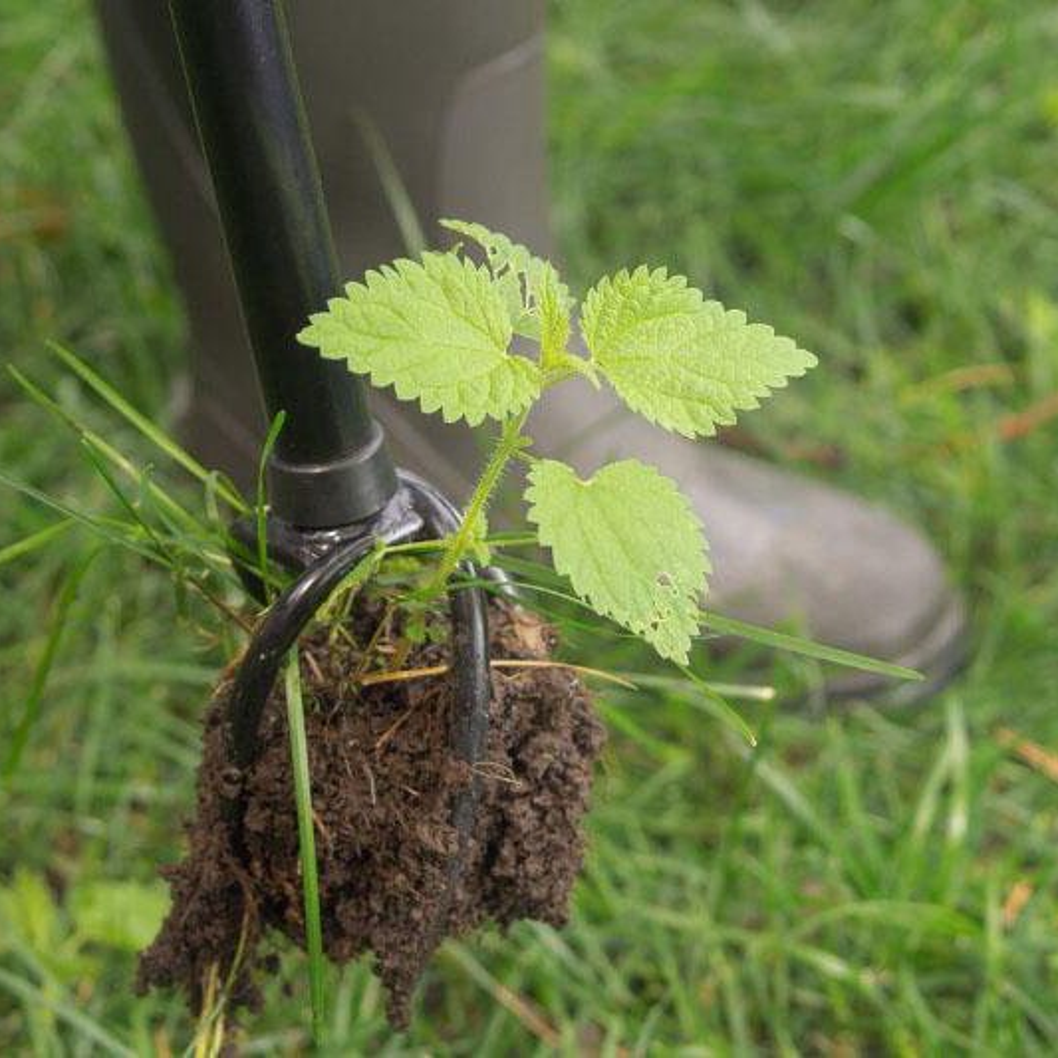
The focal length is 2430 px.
### How far should the jaws open to grab the grass blade at pixel (804, 646) in mm?
~5 mm

### How far should the jaws open to grab the serrated green leaf at pixel (429, 338) in mm?
~41 mm

### How far should the jaws open to grab the hairy stem at pixel (477, 507) in mm?
~4 mm

### How far should the jaws open to grab the small green sprout at pixel (501, 384) in mm?
~115 mm

### Length of the serrated green leaf at pixel (429, 338) in mm?
~60 mm

### Let me know the length of the clump of soil at pixel (386, 818). Answer in mm.
~154 mm

